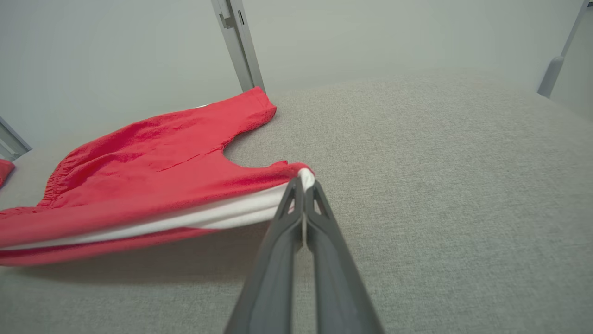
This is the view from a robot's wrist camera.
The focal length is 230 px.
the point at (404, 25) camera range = 25.0 inches
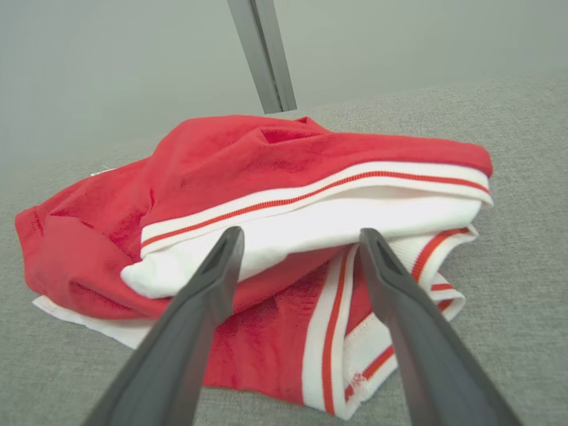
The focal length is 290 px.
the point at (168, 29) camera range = 21.8 inches
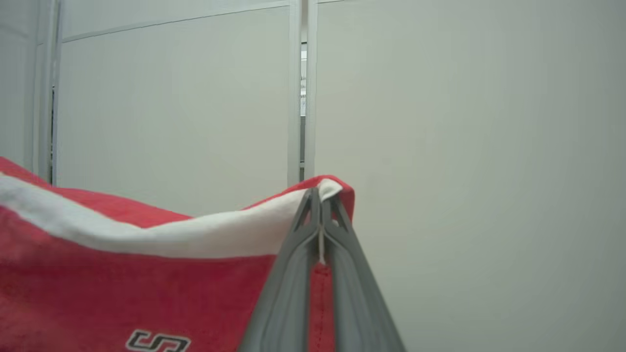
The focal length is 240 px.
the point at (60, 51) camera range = 35.0 inches
